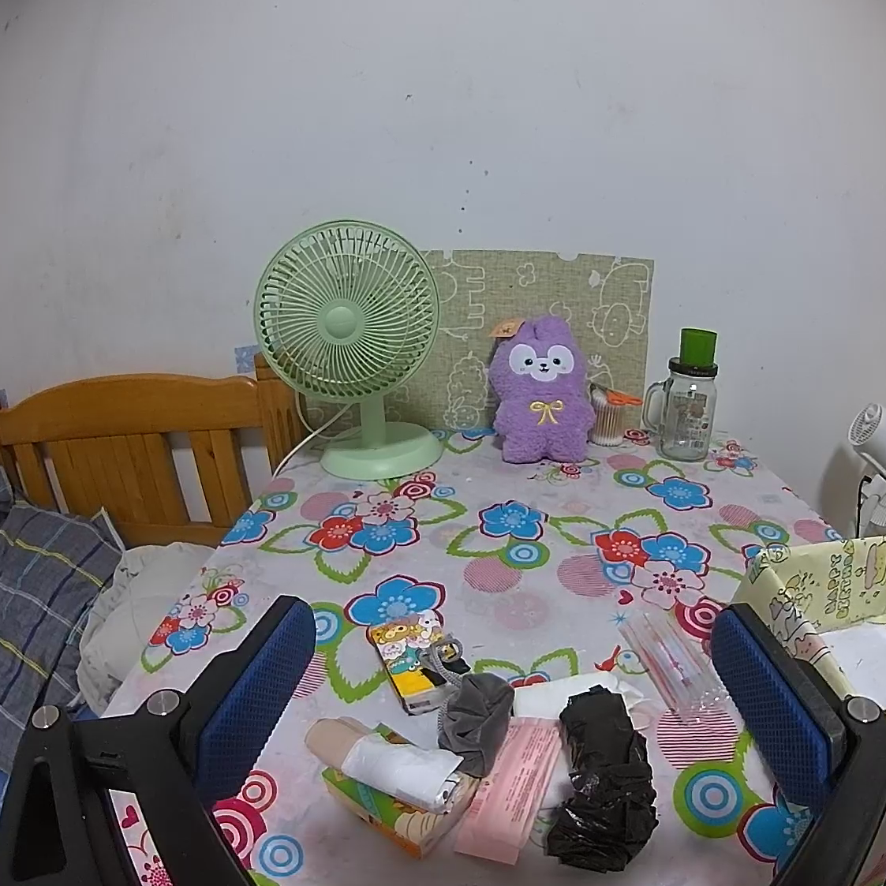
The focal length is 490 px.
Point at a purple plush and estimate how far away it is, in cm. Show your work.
Pixel: (543, 418)
Edge pixels: (498, 395), (587, 386)
Size in the image = sqrt((587 - 498)^2 + (395 - 386)^2) = 89 px
Actual size: about 12.8 cm
Depth = focal length * actual size / size in the image = 490 * 12.8 / 89 = 70.5 cm
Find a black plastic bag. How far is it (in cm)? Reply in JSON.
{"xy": [605, 824], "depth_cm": 18.6}
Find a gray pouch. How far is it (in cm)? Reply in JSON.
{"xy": [477, 710], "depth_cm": 24.0}
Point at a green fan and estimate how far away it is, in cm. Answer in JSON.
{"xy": [346, 297], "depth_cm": 48.1}
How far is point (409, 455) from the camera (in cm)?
64.7
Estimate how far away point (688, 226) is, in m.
0.681
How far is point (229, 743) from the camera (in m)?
0.064
